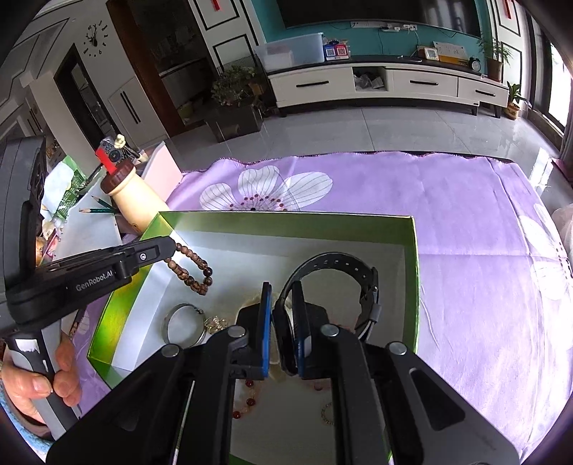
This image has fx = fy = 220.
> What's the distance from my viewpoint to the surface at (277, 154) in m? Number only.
1.26
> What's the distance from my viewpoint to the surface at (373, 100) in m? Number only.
1.33
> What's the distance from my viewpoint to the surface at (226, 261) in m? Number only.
0.26
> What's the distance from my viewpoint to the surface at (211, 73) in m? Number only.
2.68
